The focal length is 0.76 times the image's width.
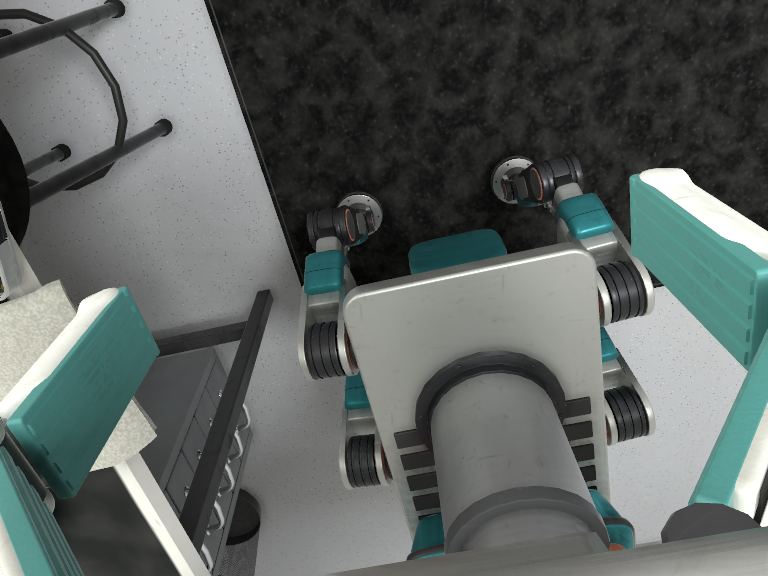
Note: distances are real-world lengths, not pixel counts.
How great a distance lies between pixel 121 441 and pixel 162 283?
2.723ft

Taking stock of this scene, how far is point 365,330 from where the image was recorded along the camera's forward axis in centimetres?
71.5

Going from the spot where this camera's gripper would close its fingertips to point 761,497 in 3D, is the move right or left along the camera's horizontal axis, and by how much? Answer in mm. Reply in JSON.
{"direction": "right", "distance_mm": 48}

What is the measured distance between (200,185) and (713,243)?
118.1 cm

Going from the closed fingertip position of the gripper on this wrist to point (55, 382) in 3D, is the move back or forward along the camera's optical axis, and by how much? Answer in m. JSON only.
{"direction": "back", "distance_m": 0.037}

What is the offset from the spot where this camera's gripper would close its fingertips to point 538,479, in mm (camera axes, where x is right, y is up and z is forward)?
(152, -192, 400)

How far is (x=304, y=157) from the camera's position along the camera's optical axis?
117.2 centimetres

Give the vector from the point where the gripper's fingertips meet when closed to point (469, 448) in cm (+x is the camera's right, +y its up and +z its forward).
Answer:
(9.3, -17.8, 46.1)

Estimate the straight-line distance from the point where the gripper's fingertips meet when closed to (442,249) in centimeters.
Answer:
62.3

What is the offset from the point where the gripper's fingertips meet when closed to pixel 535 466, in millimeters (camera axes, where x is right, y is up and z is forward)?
(153, -183, 416)

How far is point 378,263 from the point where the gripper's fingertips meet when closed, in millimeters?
1117

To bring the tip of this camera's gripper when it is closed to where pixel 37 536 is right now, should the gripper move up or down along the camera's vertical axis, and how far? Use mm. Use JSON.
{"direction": "down", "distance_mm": 45}

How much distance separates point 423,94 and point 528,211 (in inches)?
12.96

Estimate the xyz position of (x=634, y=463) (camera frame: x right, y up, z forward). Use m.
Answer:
(0.679, -0.475, 1.600)

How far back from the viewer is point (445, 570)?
0.058 m

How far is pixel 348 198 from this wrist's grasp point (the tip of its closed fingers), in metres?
1.037

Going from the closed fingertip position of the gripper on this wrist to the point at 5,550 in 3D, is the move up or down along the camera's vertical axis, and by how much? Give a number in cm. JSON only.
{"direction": "down", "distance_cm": 4.6}

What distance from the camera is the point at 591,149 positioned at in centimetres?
117.5

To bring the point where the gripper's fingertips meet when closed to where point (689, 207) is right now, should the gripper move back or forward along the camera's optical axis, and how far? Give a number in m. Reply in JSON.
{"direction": "back", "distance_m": 0.037}

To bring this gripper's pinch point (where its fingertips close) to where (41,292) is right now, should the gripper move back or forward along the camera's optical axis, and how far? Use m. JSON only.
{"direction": "forward", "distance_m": 0.290}
